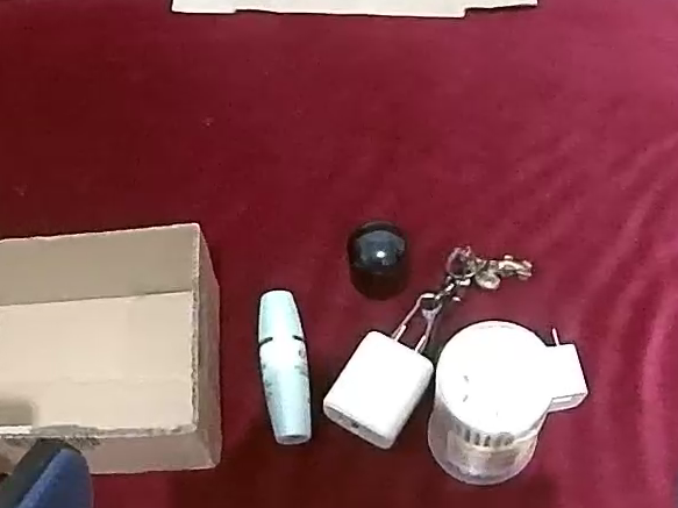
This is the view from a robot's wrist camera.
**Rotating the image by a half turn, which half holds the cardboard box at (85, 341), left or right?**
right

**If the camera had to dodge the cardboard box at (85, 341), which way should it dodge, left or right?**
right

